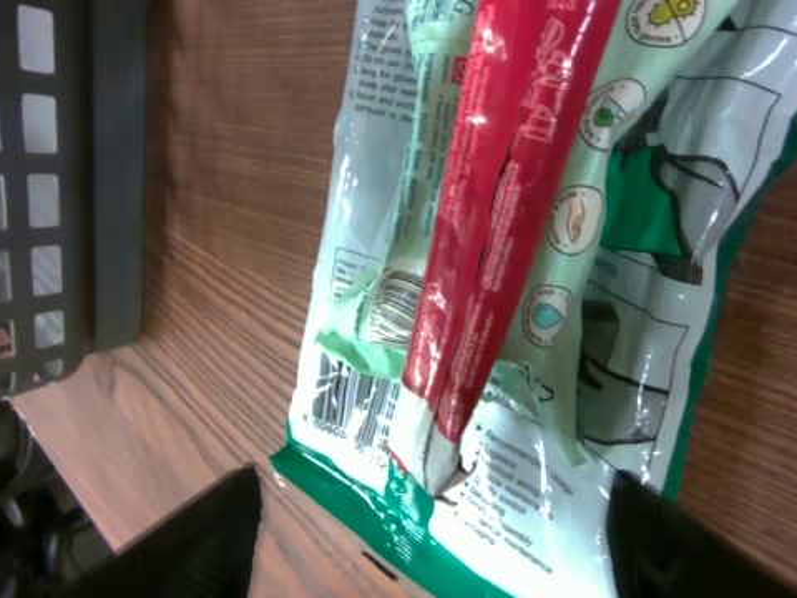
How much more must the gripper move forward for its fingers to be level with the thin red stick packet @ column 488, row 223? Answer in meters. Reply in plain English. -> Projected onto the approach axis, the distance from the fingertips to the thin red stick packet @ column 488, row 223 comes to 0.025 meters.
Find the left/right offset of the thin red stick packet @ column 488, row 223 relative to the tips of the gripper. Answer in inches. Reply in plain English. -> To line the gripper up with the thin red stick packet @ column 488, row 223, it needs to move 0.4 inches to the right.
